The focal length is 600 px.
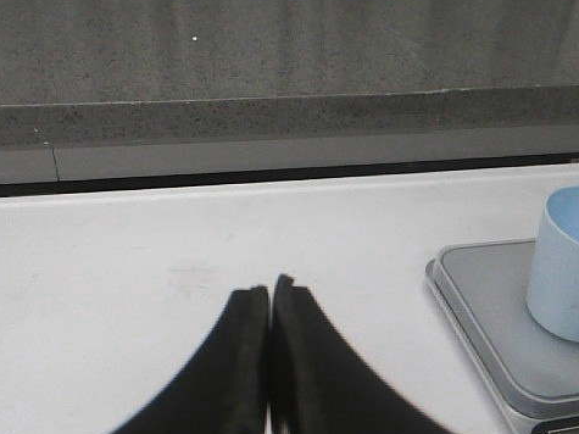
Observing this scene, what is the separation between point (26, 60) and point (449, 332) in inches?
18.73

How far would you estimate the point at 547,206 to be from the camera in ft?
1.24

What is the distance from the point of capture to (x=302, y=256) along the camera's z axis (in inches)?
20.44

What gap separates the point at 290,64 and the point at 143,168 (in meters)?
0.19

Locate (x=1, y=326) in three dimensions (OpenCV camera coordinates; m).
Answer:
(-0.212, 0.080, 0.441)

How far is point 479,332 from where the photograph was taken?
0.41 meters

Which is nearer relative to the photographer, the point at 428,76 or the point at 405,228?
the point at 405,228

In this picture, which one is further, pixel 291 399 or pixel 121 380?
pixel 121 380

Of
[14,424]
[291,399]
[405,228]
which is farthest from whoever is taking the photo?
[405,228]

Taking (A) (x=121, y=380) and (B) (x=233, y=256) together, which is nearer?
(A) (x=121, y=380)

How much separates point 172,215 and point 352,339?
212 mm

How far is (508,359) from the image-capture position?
1.292 feet

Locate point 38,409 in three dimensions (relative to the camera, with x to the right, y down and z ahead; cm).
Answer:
(-16.2, 12.3, 38.8)

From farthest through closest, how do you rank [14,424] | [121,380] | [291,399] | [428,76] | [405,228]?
[428,76], [405,228], [121,380], [14,424], [291,399]

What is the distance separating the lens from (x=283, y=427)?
0.09m

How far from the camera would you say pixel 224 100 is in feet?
1.78

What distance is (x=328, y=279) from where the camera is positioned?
1.635 feet

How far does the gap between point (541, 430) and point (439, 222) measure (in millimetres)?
231

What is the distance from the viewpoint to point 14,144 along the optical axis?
534mm

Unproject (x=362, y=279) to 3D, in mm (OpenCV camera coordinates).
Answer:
(60, 52, 500)

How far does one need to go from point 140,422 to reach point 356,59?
59.5 cm

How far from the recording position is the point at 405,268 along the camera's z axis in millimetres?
514

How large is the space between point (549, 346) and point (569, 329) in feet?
0.06
